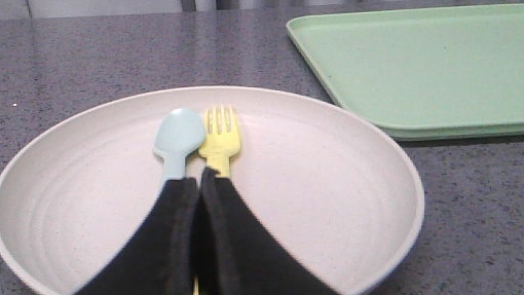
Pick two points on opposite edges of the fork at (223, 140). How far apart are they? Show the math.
Physical size ≈ 2.2 cm
Edges: (206, 138), (240, 143)
Apparent size = √((240 - 206)² + (143 - 138)²) = 34 px
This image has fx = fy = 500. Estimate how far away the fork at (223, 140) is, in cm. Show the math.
Depth = focal length · physical size / apparent size = 500 · 2.2 / 34 = 32.4 cm
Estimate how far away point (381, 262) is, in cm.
19.9
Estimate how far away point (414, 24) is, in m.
0.533
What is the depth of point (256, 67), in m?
0.452
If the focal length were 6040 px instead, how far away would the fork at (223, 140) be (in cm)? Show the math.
Depth = focal length · physical size / apparent size = 6040 · 2.2 / 34 = 390.8 cm
